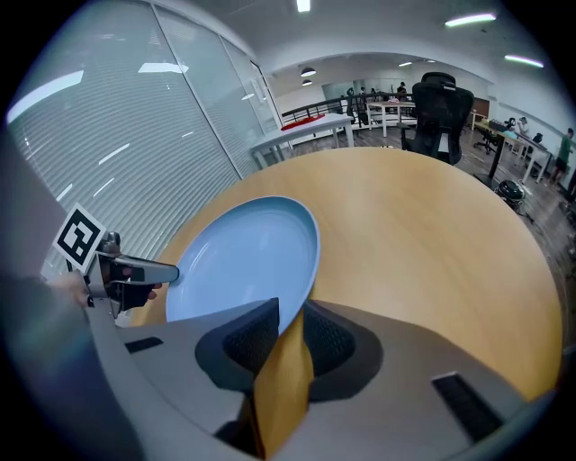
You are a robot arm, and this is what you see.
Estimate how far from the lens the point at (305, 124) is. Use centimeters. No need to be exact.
~120 cm
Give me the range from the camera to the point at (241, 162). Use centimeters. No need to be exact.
~106 cm
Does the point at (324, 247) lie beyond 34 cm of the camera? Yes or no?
No
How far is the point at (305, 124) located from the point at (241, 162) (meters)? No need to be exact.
~0.80 m
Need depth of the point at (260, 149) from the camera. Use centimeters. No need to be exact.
~120 cm
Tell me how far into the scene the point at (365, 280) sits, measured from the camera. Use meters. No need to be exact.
~0.14 m
